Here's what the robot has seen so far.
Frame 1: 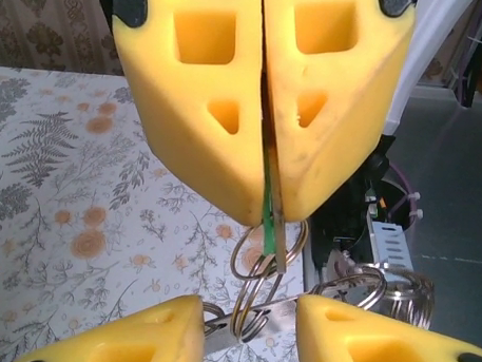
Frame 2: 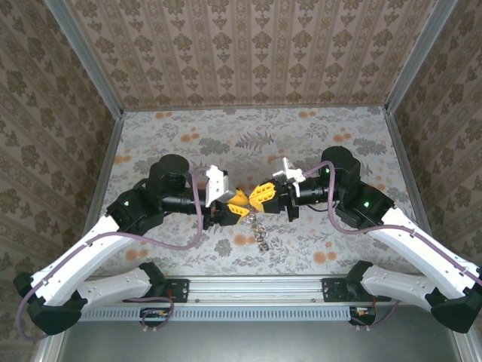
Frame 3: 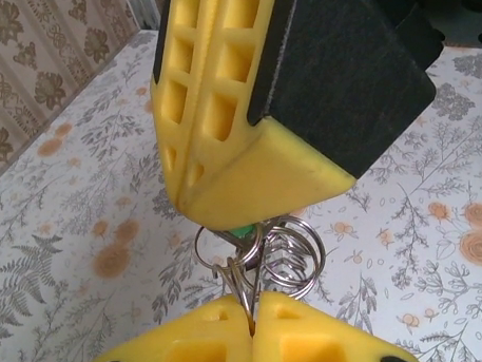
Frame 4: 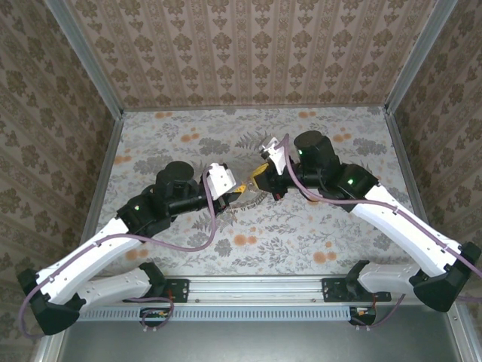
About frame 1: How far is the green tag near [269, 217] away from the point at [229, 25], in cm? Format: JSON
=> {"result_cm": 3.5}
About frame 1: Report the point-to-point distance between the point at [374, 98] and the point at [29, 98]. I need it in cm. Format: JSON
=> {"result_cm": 71.3}
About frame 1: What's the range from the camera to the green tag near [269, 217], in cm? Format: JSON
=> {"result_cm": 7.3}
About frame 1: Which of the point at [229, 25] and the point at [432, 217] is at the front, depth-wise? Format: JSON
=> {"result": "point at [229, 25]"}
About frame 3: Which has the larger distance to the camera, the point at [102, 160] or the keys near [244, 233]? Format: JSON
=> {"result": "point at [102, 160]"}
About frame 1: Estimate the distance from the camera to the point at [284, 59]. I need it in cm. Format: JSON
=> {"result_cm": 6.7}
